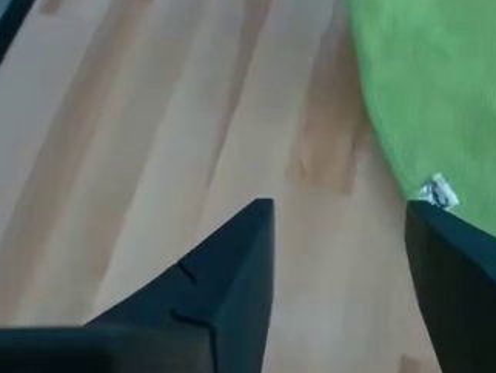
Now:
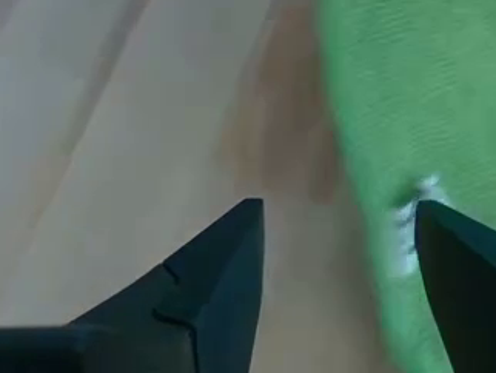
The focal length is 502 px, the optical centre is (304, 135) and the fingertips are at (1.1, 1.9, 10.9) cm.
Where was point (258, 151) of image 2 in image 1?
[309, 163]
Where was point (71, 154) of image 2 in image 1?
[214, 180]
